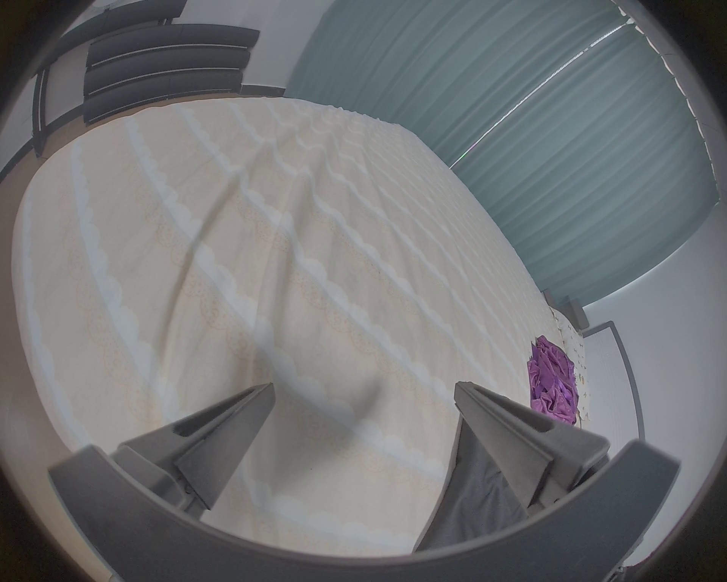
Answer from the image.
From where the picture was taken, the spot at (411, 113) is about 1.076 meters away.
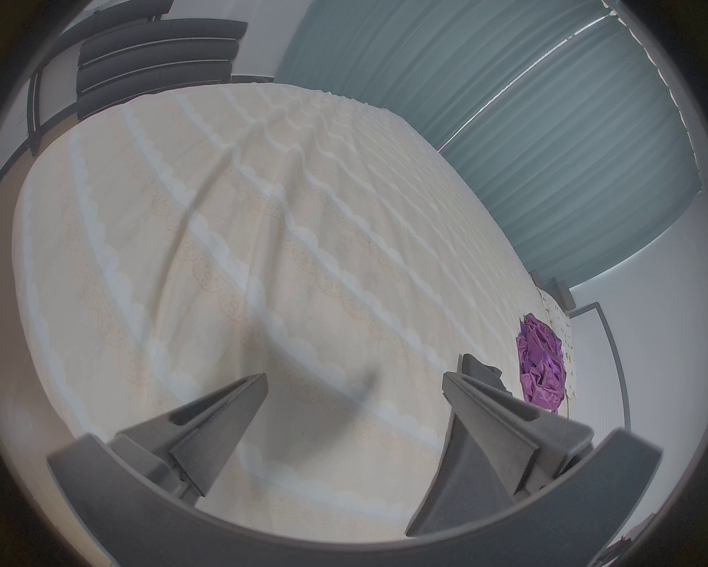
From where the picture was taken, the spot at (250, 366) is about 0.103 meters away.
